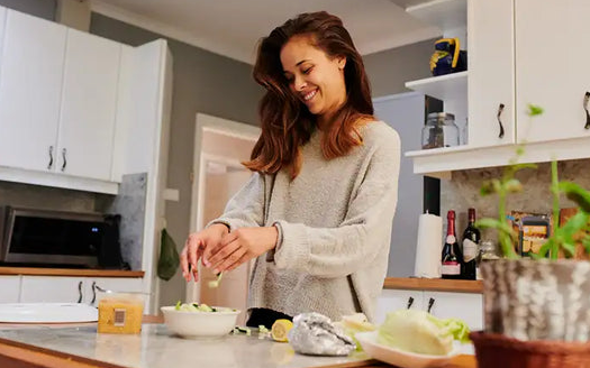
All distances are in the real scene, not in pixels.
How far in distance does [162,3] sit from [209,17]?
0.37 m

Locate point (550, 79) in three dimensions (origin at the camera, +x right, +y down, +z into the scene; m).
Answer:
(1.13, -0.47, 2.80)

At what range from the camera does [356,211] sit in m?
1.33

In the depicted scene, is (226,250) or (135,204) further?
(135,204)

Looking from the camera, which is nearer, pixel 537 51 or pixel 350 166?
pixel 350 166

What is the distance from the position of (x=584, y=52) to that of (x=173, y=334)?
231 centimetres

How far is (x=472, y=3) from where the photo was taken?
3.11m

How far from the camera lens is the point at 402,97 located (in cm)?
378

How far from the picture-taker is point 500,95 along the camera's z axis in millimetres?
2960

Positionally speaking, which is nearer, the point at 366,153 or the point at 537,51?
the point at 366,153

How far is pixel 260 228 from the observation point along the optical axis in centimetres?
112

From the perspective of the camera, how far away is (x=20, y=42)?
145 inches

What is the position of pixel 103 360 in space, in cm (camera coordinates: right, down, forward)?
(-23, 22, 78)

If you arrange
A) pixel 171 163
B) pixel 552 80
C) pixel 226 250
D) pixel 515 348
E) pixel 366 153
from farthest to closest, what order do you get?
pixel 171 163 → pixel 552 80 → pixel 366 153 → pixel 226 250 → pixel 515 348

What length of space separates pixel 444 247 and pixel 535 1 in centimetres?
129

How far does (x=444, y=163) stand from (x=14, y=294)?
229 cm

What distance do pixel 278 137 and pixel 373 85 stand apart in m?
3.45

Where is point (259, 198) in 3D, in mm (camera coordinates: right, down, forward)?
(-91, 35, 1595)

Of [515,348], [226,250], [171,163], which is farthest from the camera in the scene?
[171,163]

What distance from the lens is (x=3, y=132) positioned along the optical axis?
142 inches

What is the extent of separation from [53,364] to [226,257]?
0.39 meters

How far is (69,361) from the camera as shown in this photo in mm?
818

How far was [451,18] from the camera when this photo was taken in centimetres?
338
